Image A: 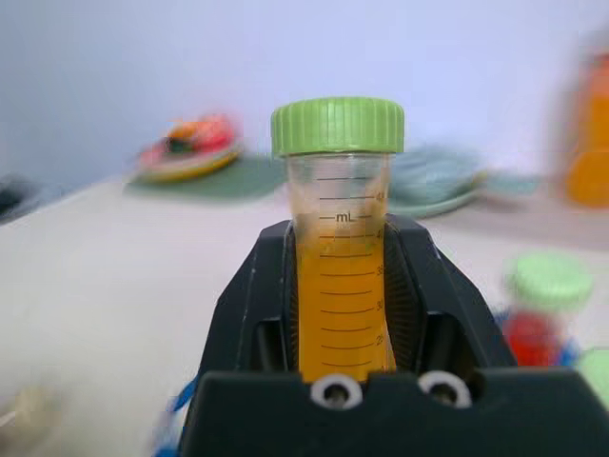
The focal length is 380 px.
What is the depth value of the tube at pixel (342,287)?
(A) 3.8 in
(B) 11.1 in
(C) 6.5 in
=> (A)
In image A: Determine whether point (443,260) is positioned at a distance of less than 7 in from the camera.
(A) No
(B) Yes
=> (B)
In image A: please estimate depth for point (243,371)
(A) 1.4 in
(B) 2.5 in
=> (B)
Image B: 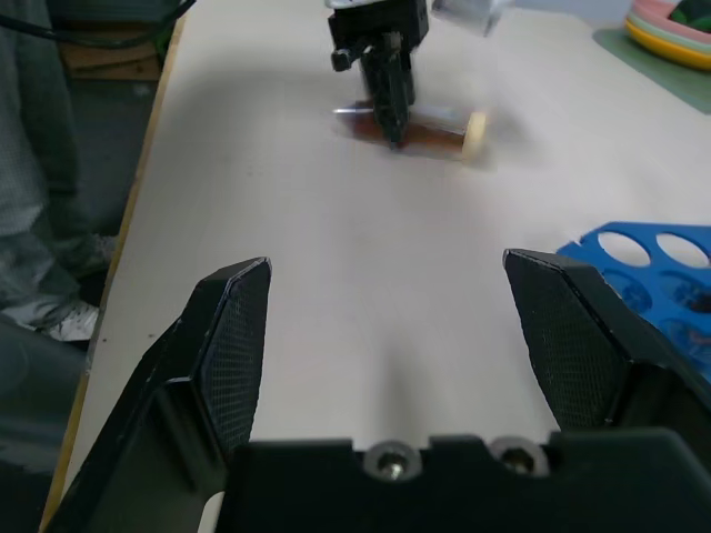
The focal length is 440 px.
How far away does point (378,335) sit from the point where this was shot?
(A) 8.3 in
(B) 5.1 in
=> (A)
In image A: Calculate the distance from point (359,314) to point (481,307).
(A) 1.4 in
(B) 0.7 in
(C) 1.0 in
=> (A)
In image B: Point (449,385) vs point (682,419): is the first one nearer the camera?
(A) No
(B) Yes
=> (A)
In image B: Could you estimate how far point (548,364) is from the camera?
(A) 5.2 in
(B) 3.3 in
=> (B)
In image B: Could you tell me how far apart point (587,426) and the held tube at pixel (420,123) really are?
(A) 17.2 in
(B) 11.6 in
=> (B)
